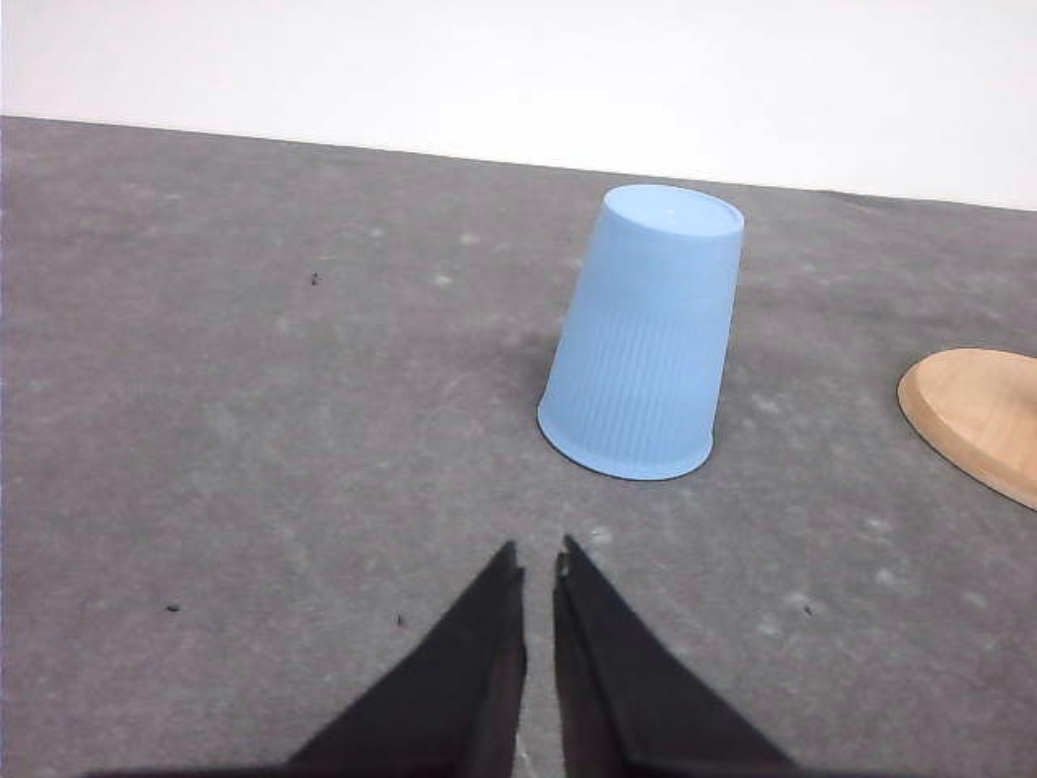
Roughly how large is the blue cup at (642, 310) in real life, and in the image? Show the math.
Real size ≈ 12.7 cm
Endpoints: (618, 475), (661, 185)
Size in the image = √((661 − 618)² + (475 − 185)²) = 293 px
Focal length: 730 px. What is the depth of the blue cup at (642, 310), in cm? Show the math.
Distance from the camera = focal length × real size / size in the image = 730 × 12.7 / 293 = 31.6 cm
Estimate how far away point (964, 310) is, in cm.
53.3
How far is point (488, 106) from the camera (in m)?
0.678
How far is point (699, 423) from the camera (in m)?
0.327
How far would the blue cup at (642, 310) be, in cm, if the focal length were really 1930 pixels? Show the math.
Distance from the camera = focal length × real size / size in the image = 1930 × 12.7 / 293 = 83.7 cm
